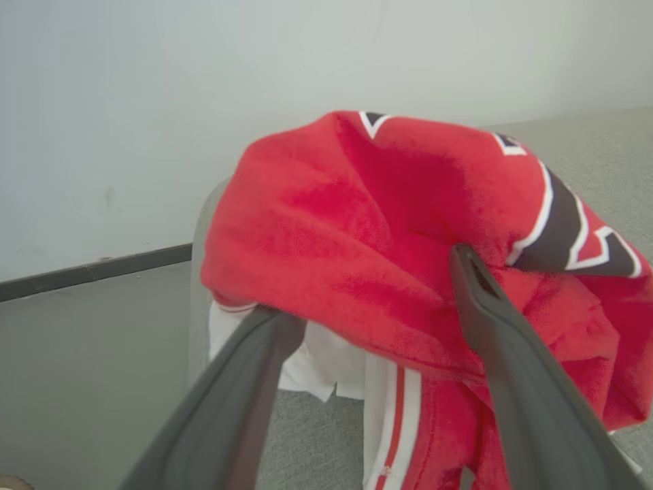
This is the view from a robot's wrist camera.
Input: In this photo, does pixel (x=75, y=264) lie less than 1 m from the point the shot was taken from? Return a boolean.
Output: True
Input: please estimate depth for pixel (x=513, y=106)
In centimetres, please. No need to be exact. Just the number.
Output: 77
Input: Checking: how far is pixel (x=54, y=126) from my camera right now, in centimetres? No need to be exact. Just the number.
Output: 58
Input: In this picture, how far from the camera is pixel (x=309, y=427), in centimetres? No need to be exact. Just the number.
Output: 20
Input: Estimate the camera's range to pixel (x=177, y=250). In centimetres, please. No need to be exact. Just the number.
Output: 80
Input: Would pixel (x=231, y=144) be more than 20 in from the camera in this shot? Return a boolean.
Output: True
